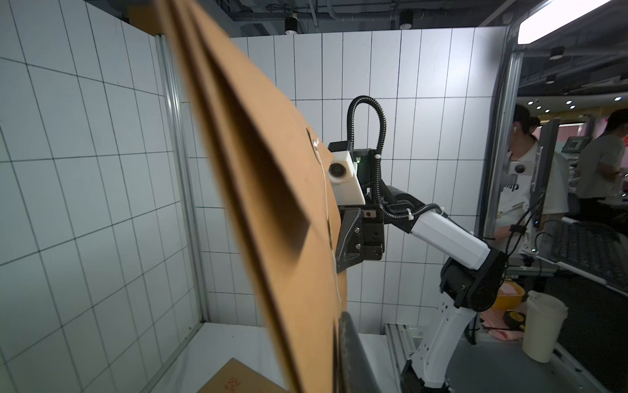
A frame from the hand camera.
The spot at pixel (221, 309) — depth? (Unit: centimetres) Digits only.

89.4

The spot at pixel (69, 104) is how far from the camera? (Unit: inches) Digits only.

18.0

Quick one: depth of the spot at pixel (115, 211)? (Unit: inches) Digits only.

21.7

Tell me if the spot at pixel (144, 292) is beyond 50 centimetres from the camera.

Yes

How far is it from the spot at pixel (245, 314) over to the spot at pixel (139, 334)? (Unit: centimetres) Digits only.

34.5

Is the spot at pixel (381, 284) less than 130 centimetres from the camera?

Yes

